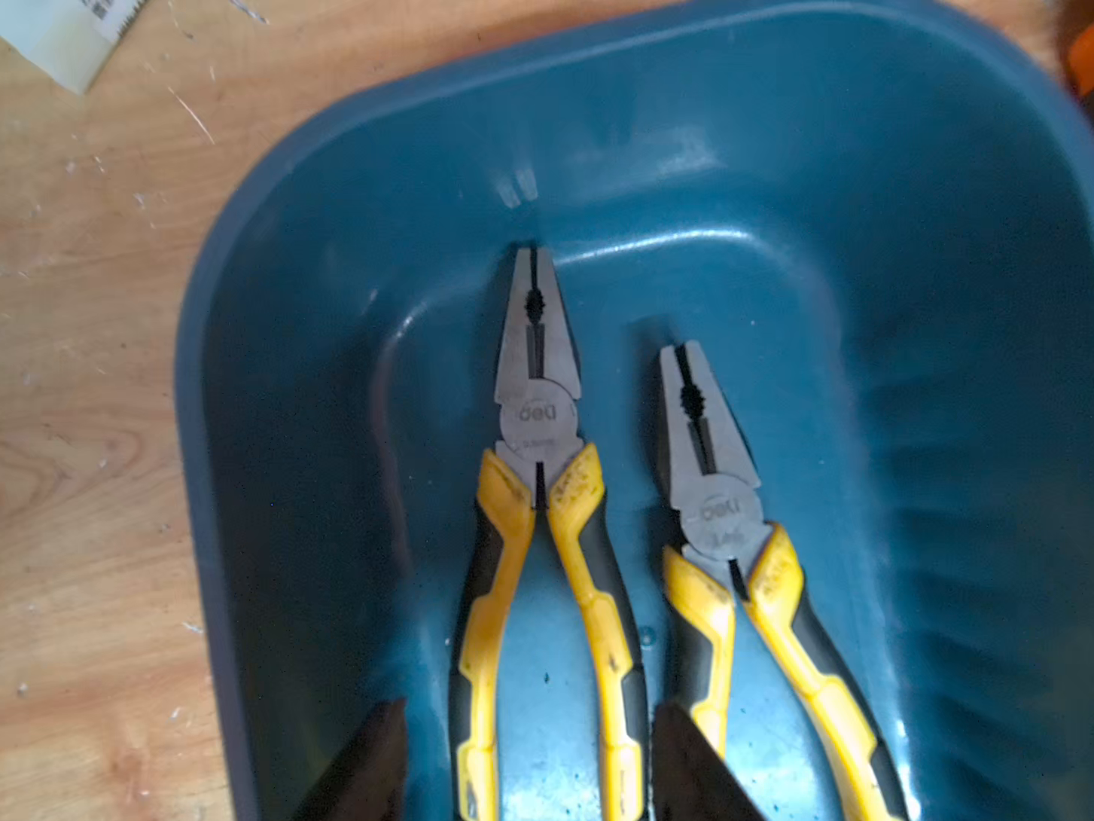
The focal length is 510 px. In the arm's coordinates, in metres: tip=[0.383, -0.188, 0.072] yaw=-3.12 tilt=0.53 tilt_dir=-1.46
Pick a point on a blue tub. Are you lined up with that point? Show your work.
Blue tub: pixel (820, 186)
Where the gripper would land: (527, 634)
Error right in the image ≈ 0.073 m
Error up in the image ≈ 0.109 m
Image right, in the arm's axes = (cos(yaw), sin(yaw)) = (cos(-3.12), sin(-3.12)) = (-1.000, -0.022)
Image up, in the arm's axes = (-sin(yaw), cos(yaw)) = (0.022, -1.000)
Move = error right × image right + error up × image up = 0.073 × (-1.000, -0.022) + 0.109 × (0.022, -1.000) = (-0.071, -0.111) m
New position = tip + move = (0.383, -0.188) + (-0.071, -0.111) = (0.312, -0.299) m
Length of the move = √((-0.071)² + (-0.111)²) = 0.132 m
Lined up (within 0.02 m)? 0.132 ≥ 0.02, so no
